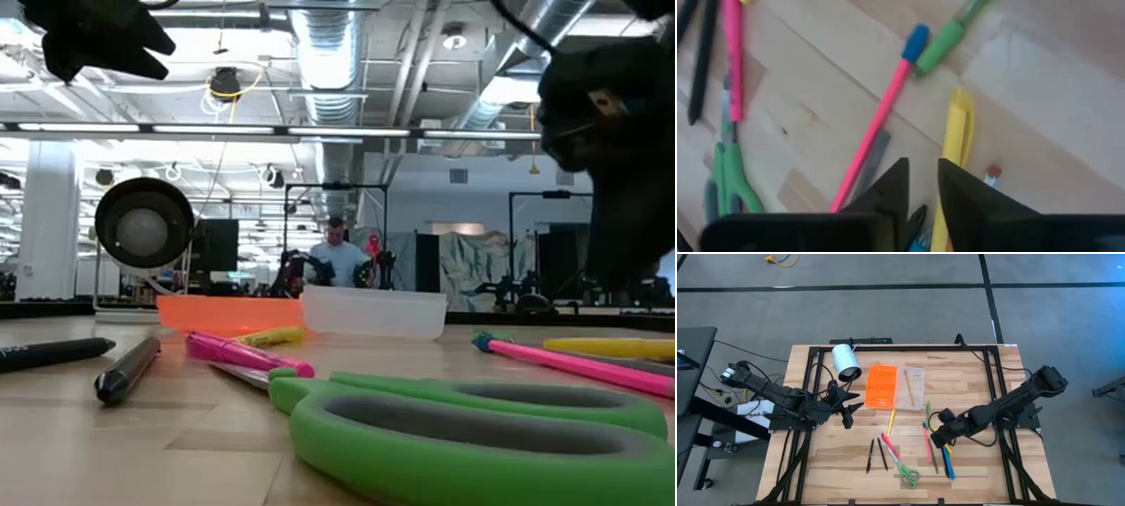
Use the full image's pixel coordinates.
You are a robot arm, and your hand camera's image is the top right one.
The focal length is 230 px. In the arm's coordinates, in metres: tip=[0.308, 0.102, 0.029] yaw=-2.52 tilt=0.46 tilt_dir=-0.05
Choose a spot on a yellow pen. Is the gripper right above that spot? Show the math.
Yellow pen: pixel (957, 133)
Spot straight below the gripper: (942, 151)
Gap right in the image ~ 0.009 m
Gap up in the image ~ 0.013 m
Image right, in the arm's axes = (cos(yaw), sin(yaw)) = (cos(-2.52), sin(-2.52)) = (-0.813, -0.582)
Image up, in the arm's axes = (-sin(yaw), cos(yaw)) = (0.582, -0.813)
Move = gap right * image right + gap up * image up = 0.009 * (-0.813, -0.582) + 0.013 * (0.582, -0.813) = (0.000, -0.016) m
New position = tip + move = (0.308, 0.102) + (0.000, -0.016) = (0.308, 0.086) m
Length of the move = sqrt(0.000**2 + (-0.016)**2) = 0.016 m
Lined up (within 0.02 m)? 0.016 < 0.02, so yes
